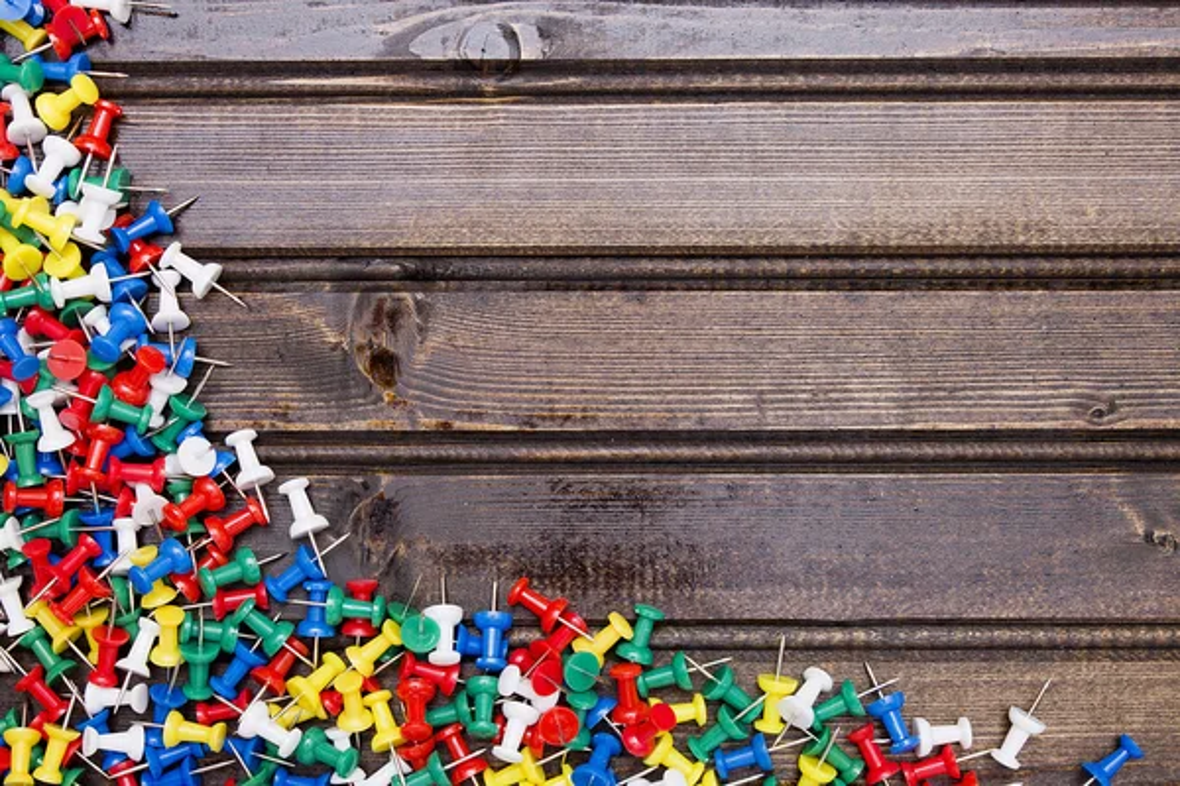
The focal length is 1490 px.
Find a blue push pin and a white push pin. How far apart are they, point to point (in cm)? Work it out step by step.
Blue push pin: pixel (891, 718), depth ≈ 33.8 cm
White push pin: pixel (303, 513), depth ≈ 33.8 cm
Offset across the image ≈ 14.1 cm
Depth offset = 33.8 − 33.8 = 0.0 cm
Straight-line distance = √(offset across the image² + depth offset²) = √(14.1² + 0.0²) = 14.1 cm
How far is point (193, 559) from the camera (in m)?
0.341
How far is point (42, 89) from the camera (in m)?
0.343
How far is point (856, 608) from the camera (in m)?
0.342
